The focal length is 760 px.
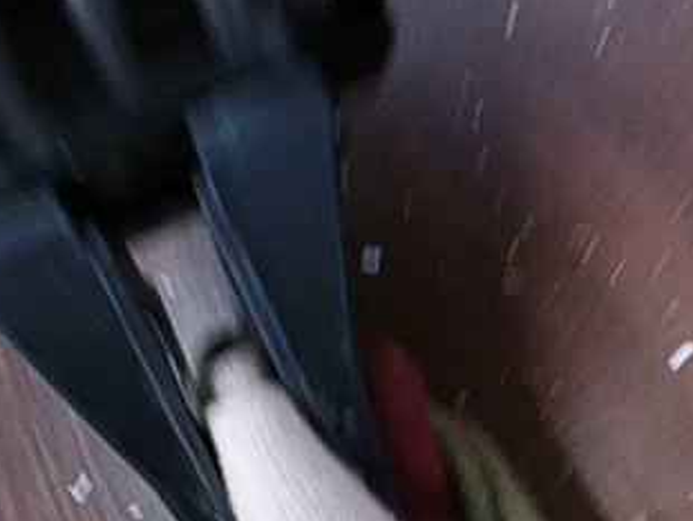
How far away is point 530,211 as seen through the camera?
0.16 meters

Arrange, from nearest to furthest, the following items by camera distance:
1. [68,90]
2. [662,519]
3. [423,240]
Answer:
1. [68,90]
2. [662,519]
3. [423,240]

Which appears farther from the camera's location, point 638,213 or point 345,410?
point 638,213

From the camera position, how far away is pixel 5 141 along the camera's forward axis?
3.79 inches

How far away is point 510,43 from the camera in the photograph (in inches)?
6.96

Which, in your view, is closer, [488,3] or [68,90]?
[68,90]

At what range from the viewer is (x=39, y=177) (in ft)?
0.33

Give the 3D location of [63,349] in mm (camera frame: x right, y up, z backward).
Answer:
(-39, -12, -100)

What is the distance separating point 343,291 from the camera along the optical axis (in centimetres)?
10.8

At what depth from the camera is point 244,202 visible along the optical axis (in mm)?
103

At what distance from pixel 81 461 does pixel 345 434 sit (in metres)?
0.12

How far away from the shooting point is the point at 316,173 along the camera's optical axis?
105 millimetres

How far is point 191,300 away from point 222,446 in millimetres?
94

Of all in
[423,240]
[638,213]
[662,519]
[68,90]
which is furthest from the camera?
[423,240]

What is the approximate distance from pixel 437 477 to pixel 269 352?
0.04m

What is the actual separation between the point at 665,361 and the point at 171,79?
10.3 centimetres

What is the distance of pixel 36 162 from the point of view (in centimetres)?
9.8

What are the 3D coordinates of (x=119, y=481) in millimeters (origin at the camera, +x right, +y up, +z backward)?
(-60, -57, -187)

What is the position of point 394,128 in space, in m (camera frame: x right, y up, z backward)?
(0.012, 0.032, -0.183)

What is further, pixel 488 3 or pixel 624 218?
pixel 488 3

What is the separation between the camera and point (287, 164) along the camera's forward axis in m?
0.10

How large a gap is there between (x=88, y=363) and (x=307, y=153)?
4.2cm
